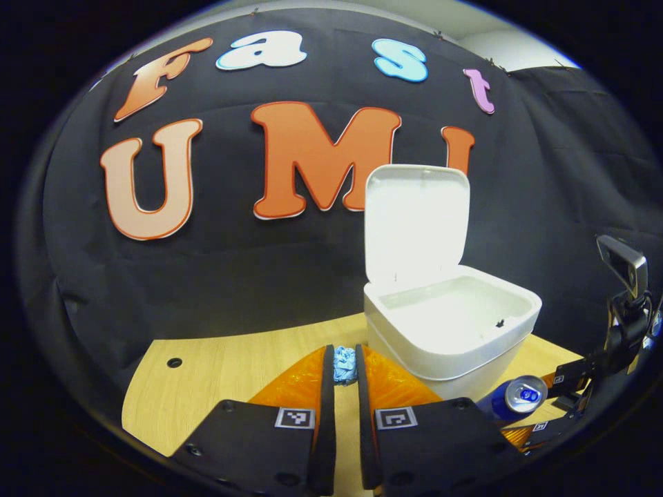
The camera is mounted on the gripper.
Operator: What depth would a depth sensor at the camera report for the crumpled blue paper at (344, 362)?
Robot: ~0.123 meters
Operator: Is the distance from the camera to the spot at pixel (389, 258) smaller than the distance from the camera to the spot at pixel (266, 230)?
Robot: Yep
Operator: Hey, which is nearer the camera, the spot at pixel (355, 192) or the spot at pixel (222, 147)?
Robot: The spot at pixel (222, 147)
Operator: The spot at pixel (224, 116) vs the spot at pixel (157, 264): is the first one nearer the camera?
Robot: Yep
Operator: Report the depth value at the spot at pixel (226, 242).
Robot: ~0.488 meters
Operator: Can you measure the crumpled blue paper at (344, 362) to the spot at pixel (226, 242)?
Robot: ~0.458 meters
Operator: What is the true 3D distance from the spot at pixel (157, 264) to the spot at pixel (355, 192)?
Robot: ~0.562 meters
